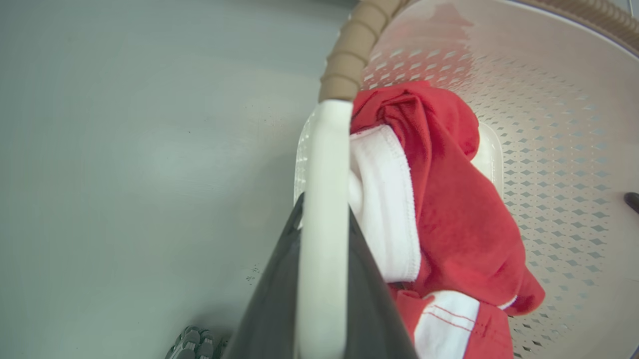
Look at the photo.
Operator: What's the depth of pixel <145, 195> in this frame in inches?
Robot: 11.6 inches
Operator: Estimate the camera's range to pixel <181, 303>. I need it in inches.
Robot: 12.3 inches
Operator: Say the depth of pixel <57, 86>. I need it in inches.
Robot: 10.2 inches
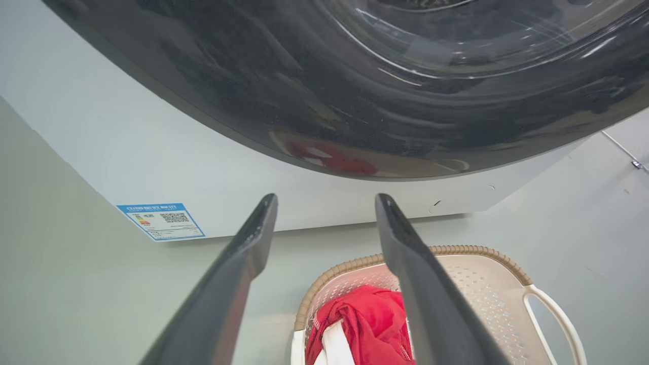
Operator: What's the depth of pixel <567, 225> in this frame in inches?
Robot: 24.1 inches
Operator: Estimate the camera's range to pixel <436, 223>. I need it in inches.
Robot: 20.0 inches
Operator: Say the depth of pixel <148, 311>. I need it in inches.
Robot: 12.4 inches
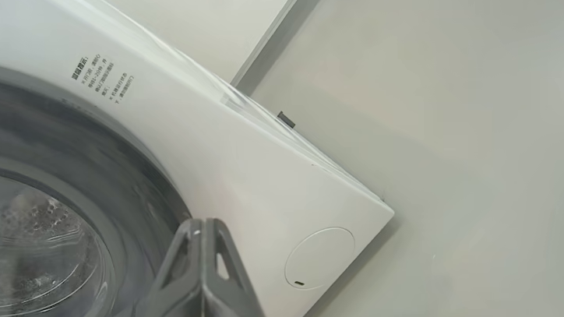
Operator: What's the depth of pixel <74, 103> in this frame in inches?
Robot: 13.1 inches
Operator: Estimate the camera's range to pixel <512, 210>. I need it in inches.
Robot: 19.6 inches
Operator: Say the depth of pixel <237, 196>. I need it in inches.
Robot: 18.2 inches
